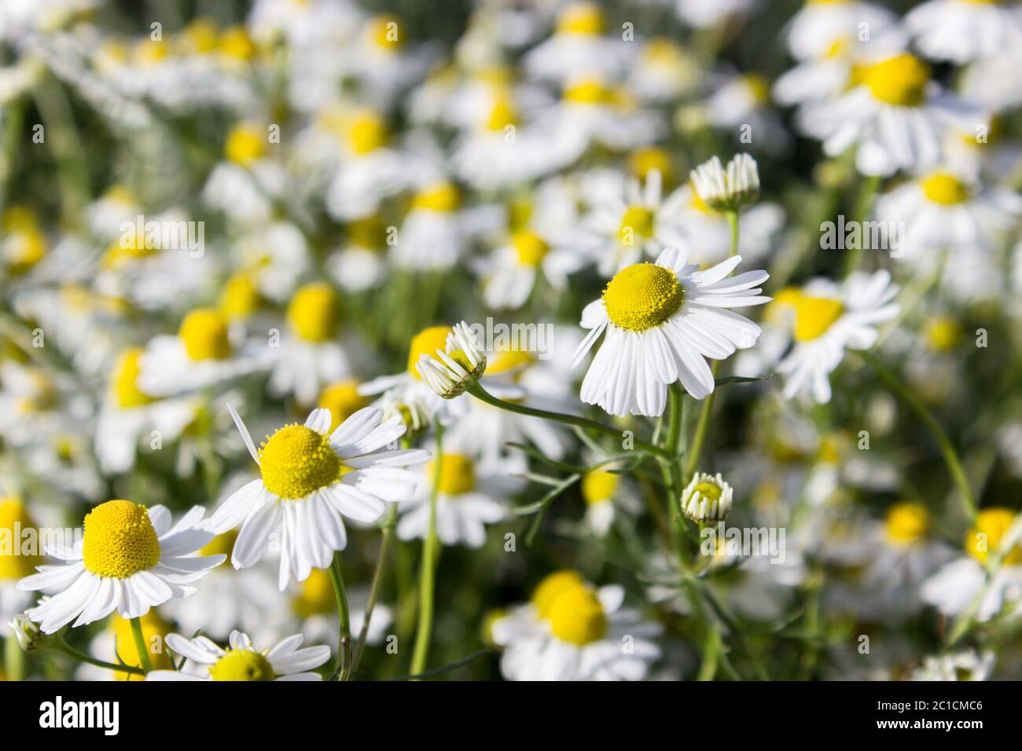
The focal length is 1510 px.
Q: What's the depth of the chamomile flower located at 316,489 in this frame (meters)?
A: ~0.160 m
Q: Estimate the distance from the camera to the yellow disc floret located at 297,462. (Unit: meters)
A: ~0.159 m
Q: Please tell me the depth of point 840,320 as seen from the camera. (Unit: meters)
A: ~0.207 m
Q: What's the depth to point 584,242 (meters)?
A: ~0.221 m
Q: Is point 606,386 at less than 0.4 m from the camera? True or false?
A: True
